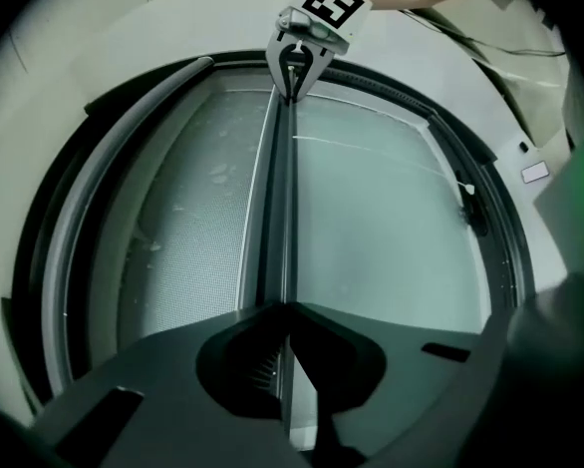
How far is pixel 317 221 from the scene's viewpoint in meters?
0.196

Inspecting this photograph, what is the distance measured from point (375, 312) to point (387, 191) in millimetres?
199

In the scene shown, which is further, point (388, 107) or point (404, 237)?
point (388, 107)

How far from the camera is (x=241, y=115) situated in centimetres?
26.3

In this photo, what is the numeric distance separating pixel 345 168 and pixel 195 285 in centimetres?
27.9

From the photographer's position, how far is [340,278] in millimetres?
179

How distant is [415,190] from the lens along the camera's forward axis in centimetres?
25.3

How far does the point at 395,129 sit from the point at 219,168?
18.30 inches

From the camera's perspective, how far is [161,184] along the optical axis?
0.617 ft

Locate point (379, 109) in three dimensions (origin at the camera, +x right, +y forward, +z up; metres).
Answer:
(0.280, 0.358, 0.392)

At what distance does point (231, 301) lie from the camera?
148 mm

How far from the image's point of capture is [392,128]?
327mm

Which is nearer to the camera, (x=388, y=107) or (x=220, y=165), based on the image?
(x=220, y=165)

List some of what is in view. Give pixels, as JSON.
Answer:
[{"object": "thin bar", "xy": [282, 200]}]

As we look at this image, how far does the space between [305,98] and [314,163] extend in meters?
0.255

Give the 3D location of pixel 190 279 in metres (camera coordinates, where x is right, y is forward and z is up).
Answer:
(-0.114, 0.147, -0.053)

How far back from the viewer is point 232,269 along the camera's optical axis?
15.6 centimetres

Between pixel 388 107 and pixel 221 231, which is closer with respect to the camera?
pixel 221 231
